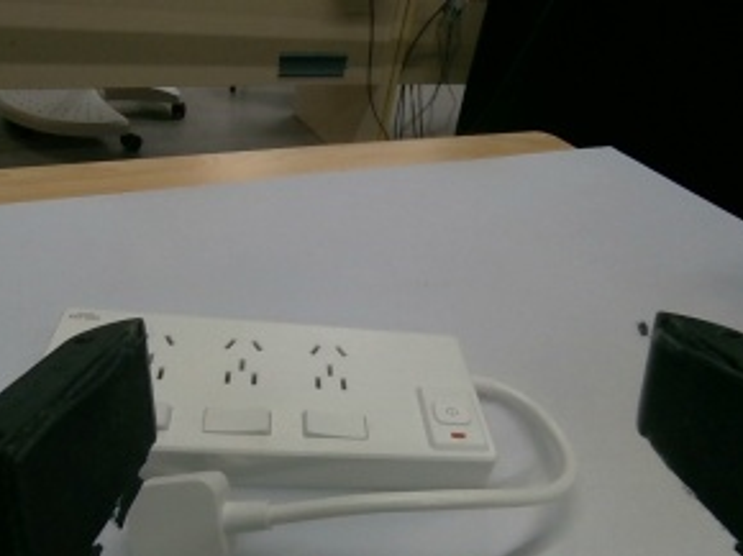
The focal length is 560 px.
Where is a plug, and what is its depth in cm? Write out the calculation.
Location: (185, 521)
Edge pixels: (126, 533), (266, 515)
Size in pixels = √((266 − 126)² + (533 − 515)²) = 141 px
True size ≈ 5.2 cm
Distance from the camera = focal length × true size ÷ size in pixels = 560 × 5.2 ÷ 141 = 20.7 cm
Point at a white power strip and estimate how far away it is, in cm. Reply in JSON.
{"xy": [298, 406], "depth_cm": 26.1}
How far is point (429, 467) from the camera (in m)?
0.255
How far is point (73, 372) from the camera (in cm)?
7.4
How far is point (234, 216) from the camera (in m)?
0.428
